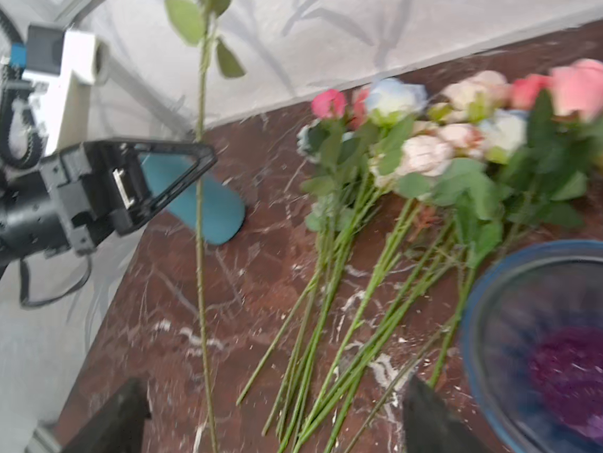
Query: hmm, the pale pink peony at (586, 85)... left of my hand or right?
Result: right
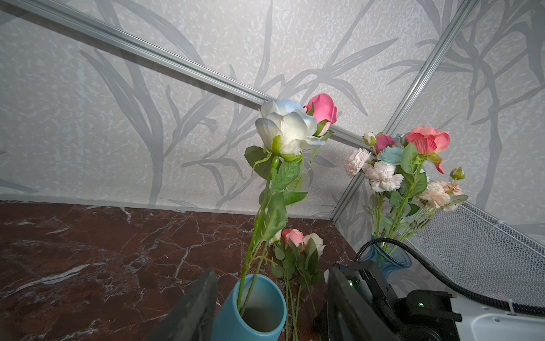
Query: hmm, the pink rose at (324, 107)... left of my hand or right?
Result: right
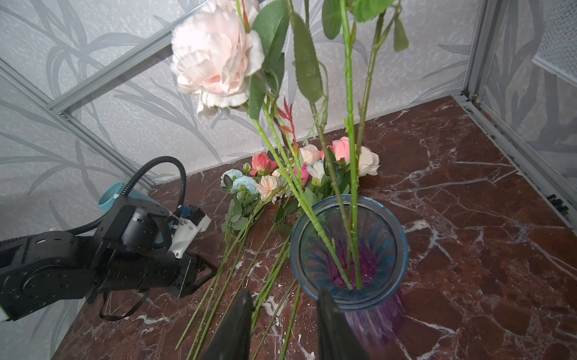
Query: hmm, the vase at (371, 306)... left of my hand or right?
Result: right
